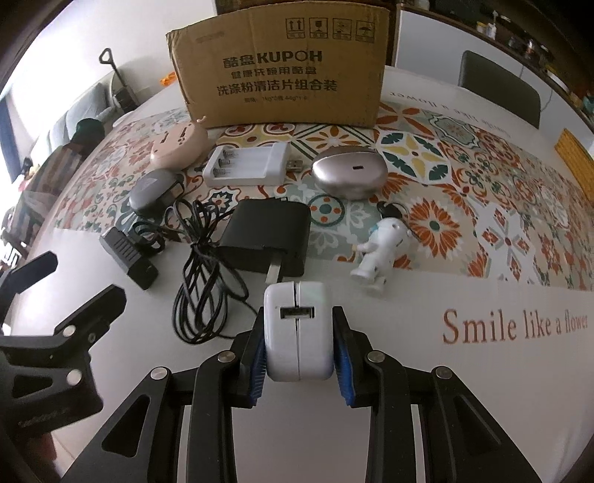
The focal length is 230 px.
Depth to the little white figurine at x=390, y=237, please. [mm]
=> roughly 131 millimetres
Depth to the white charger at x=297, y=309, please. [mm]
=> roughly 90 millimetres
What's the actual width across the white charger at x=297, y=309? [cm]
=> roughly 3 centimetres
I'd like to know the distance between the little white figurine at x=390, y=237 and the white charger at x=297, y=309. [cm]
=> roughly 8 centimetres
